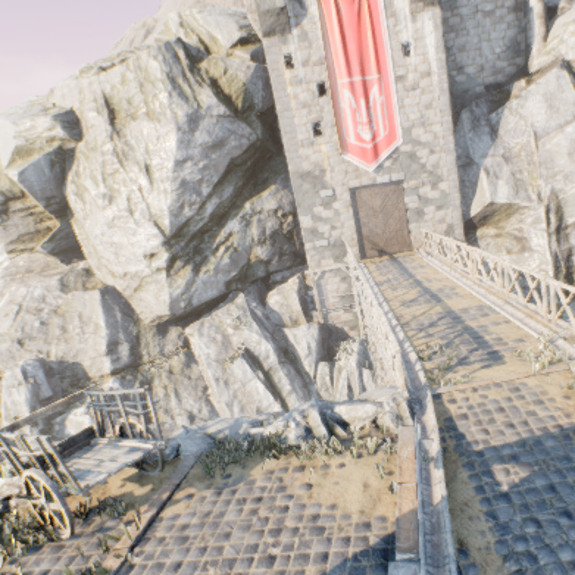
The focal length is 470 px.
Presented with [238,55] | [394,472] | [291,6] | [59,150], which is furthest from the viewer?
[59,150]

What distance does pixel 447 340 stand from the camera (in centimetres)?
1165

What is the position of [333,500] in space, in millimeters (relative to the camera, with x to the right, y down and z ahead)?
(689, 3162, 6692)

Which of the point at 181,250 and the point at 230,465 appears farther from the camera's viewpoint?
the point at 181,250

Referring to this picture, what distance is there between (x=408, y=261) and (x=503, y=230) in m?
6.69

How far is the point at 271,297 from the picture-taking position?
93.1 ft

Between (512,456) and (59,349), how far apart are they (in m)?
26.4

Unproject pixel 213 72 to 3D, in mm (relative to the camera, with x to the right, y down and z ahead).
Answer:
(-3794, -11720, 27964)

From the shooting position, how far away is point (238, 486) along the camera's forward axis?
7.69 metres

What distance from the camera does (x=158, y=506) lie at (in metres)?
7.59

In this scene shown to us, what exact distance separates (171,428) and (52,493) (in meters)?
3.06

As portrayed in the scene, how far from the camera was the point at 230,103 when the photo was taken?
90.0 feet

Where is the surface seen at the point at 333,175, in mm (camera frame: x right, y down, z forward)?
(2631, -5970, 25995)

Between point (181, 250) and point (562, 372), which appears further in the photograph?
point (181, 250)

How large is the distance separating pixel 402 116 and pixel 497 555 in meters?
23.4

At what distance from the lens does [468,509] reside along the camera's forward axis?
6410mm

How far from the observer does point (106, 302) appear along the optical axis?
28.6m

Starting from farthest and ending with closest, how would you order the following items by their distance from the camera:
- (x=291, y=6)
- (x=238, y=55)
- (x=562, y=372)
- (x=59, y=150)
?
(x=59, y=150) → (x=238, y=55) → (x=291, y=6) → (x=562, y=372)

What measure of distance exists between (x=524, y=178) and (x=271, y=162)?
14.3 m

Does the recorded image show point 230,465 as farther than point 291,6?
No

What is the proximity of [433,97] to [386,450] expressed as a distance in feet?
73.3

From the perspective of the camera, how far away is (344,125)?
25.3 meters

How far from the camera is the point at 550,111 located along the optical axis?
24.5m
